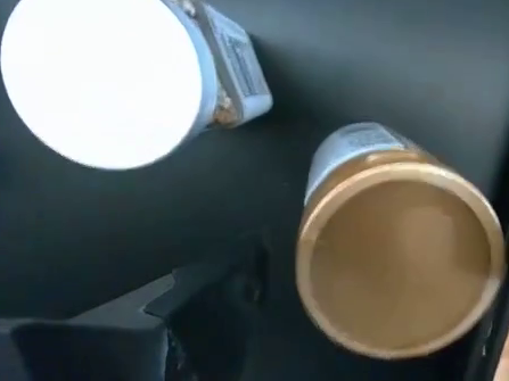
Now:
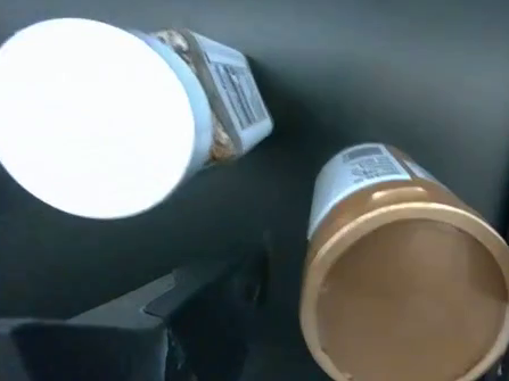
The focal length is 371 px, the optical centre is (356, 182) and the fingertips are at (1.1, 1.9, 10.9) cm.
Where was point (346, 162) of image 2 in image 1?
[343, 136]
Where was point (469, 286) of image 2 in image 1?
[453, 251]
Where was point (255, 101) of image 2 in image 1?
[257, 76]
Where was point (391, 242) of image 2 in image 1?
[383, 201]
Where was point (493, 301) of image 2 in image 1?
[475, 271]
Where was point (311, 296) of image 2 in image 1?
[306, 251]
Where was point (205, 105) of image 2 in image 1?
[213, 65]
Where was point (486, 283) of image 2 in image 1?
[470, 250]
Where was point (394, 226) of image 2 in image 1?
[385, 187]
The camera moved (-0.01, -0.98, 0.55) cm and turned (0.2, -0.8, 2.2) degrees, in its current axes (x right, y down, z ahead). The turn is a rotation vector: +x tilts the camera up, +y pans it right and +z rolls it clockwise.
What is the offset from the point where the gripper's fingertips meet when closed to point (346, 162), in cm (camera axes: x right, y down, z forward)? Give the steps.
Same point in image 1: (343, 136)
Lens distortion: small
Corrected for the turn = (343, 136) rotated by (-0.2, 0.8, -2.2) degrees = (346, 138)
Disparity in y = 138 - 162 = -24 px
Pixels from centre = 138 - 182 = -44 px
Depth = (focal length * move down - pixels from centre * move ahead) / disparity = (371 * (-0.98) - (-44) * 0.55) / (-24) = (-363.58 - (-24.2)) / (-24) = -339.38 / (-24) = 14.1 cm
Right of the camera = (x - centre x) * depth / focal length = (346 - 356) * 14.1 / 371 = -0.4 cm
Down from the camera = (y - centre y) * depth / focal length = (162 - 182) * 14.1 / 371 = -0.8 cm
Offset = (right, down, depth) - fingertips = (-0.4, -0.8, 14.1) - (1.1, 1.9, 10.9) = (-1.5, -2.7, 3.2) cm
If I closed now, would that point be between the fingertips? no
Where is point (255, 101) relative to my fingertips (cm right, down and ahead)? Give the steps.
Same point in image 1: (257, 76)
Lens distortion: small
Corrected for the turn = (257, 76) rotated by (-0.2, 0.8, -2.2) degrees = (259, 82)
Disparity in y = 82 - 101 = -19 px
Pixels from centre = 82 - 182 = -100 px
Depth = (focal length * move down - pixels from centre * move ahead) / disparity = (371 * (-0.98) - (-100) * 0.55) / (-19) = (-363.58 - (-55)) / (-19) = -308.58 / (-19) = 16.2 cm
Right of the camera = (x - centre x) * depth / focal length = (255 - 356) * 16.2 / 371 = -4.4 cm
Down from the camera = (y - centre y) * depth / focal length = (101 - 182) * 16.2 / 371 = -3.5 cm
Offset = (right, down, depth) - fingertips = (-4.4, -3.5, 16.2) - (1.1, 1.9, 10.9) = (-5.5, -5.4, 5.3) cm
If I closed now, would that point be between the fingertips? no
